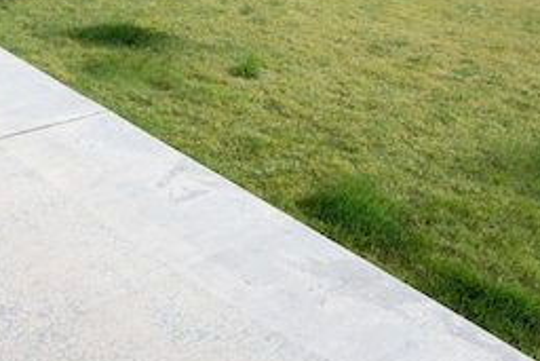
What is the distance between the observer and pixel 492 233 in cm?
262

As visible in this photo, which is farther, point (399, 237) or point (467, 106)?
point (467, 106)

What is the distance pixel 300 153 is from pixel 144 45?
179 cm

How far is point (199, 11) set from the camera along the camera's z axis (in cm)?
528

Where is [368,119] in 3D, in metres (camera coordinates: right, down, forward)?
(0.49, -0.32, 3.55)

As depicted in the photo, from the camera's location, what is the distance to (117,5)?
5.22 m

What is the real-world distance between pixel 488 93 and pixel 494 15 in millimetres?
2442

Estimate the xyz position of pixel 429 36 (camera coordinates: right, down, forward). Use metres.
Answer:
(1.19, -1.11, 5.38)

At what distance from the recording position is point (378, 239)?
243 centimetres

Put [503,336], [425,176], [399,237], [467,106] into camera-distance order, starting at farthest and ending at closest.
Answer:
[467,106]
[425,176]
[399,237]
[503,336]

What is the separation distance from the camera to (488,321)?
2.09 meters

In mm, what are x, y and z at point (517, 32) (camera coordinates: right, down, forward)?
(1987, -1208, 5863)

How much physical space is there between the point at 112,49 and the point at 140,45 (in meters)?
0.23

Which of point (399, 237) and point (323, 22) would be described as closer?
point (399, 237)

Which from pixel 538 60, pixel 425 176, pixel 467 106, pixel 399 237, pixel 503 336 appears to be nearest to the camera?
pixel 503 336

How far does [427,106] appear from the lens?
12.7 feet

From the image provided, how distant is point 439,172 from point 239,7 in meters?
3.03

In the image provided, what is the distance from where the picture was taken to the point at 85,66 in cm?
373

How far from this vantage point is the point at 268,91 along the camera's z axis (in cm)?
377

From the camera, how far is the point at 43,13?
4759 mm

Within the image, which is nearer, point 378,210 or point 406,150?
point 378,210

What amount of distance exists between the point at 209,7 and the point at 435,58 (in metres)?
1.85

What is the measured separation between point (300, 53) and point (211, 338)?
311 centimetres
